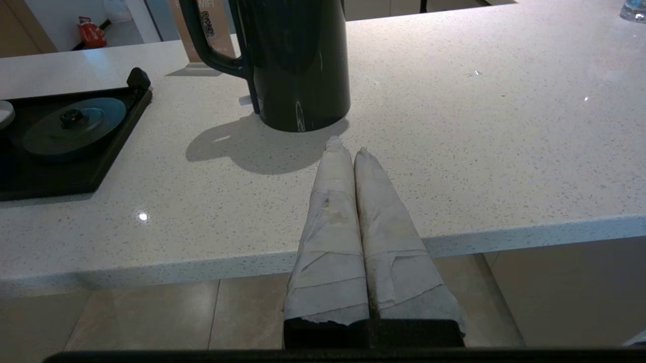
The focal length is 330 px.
### Need depth of the point at (130,156) from the camera.
About 437 millimeters

### Compare the depth of the point at (320,139) and the point at (490,320). Which is farther?
The point at (490,320)

### I'd like the distance from the camera to the point at (478,238).
About 322 millimeters

### distance camera the point at (178,339)
About 1083 millimeters

### What distance is the point at (96,42) from the camera at?
About 2785 millimeters

### Say whether the point at (336,50) is located less than 200 millimeters from the camera that shot this. Return a boolean.
False

